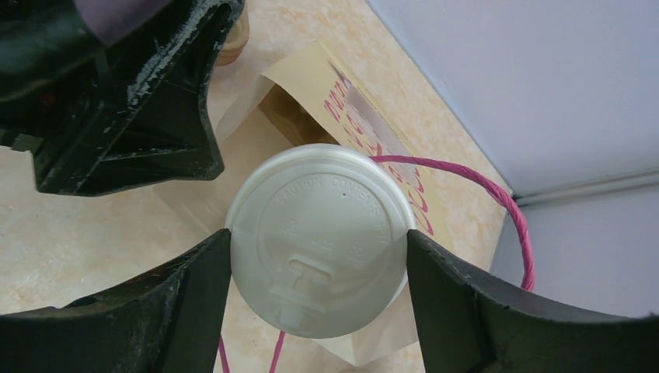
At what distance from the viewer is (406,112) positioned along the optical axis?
614 mm

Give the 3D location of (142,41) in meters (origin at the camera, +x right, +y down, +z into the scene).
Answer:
(-0.056, -0.044, 0.100)

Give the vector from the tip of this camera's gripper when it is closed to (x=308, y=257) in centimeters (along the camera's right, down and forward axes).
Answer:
(-0.5, 0.9, -0.5)

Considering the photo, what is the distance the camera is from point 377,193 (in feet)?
0.460

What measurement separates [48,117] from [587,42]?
67.6cm

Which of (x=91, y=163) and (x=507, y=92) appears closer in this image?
(x=91, y=163)

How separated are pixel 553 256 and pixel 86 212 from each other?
2.469ft

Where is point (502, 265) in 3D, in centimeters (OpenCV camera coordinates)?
(35.4, 15.7, 68.6)

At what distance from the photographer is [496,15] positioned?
0.555 m

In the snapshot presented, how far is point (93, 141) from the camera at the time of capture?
0.109 m

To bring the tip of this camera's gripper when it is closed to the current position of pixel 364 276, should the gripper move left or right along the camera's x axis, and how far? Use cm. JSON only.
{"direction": "right", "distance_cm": 1.9}

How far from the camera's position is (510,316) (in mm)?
64

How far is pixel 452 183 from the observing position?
647 mm

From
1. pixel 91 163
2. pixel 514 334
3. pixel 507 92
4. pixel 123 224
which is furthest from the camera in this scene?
pixel 507 92

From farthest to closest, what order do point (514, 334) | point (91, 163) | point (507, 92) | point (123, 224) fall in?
point (507, 92)
point (123, 224)
point (91, 163)
point (514, 334)

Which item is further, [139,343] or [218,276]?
[218,276]

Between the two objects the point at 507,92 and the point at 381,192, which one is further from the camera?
the point at 507,92

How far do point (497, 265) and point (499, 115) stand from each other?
305 millimetres

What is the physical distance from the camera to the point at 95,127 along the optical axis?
0.342 ft

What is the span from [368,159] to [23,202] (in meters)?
0.327

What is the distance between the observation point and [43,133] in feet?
0.384

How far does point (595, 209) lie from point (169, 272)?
79.6cm

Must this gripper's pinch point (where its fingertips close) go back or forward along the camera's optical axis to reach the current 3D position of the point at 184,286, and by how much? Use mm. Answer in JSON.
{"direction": "back", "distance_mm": 58}

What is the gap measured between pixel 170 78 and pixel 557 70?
0.657 m

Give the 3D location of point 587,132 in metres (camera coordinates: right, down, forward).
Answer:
(0.481, -0.105, 0.619)

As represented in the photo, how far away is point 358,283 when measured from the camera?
14.4 cm

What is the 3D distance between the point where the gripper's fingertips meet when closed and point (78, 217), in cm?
28.7
